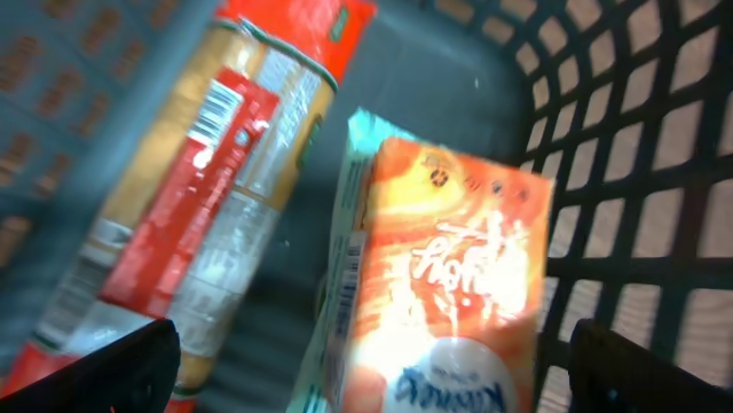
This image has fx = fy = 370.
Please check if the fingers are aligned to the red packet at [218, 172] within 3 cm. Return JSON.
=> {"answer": false}
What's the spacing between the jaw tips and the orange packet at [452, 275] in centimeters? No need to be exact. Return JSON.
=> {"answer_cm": 3}
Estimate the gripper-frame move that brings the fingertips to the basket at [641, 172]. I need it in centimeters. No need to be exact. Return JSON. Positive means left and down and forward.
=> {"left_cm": -11, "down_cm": -2, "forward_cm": 7}
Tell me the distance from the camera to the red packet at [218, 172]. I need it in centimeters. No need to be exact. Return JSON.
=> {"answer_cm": 18}
